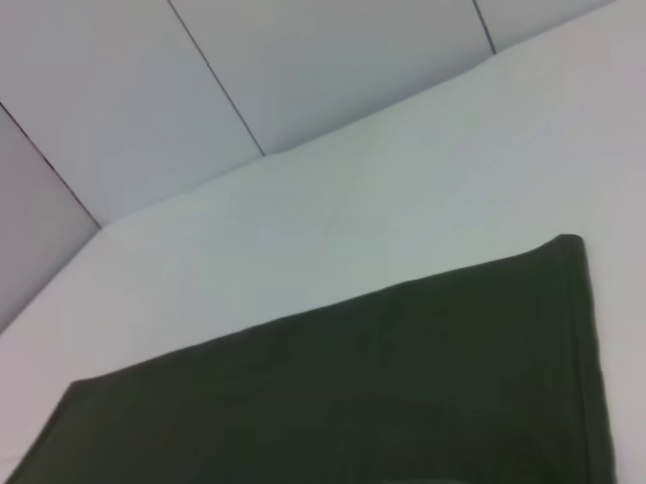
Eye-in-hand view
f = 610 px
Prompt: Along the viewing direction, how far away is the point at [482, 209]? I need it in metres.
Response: about 0.534 metres

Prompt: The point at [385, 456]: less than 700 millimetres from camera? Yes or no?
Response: yes

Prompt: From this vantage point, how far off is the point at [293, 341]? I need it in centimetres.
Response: about 51.4 centimetres

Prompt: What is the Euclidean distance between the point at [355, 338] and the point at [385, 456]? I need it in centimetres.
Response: about 12.7 centimetres

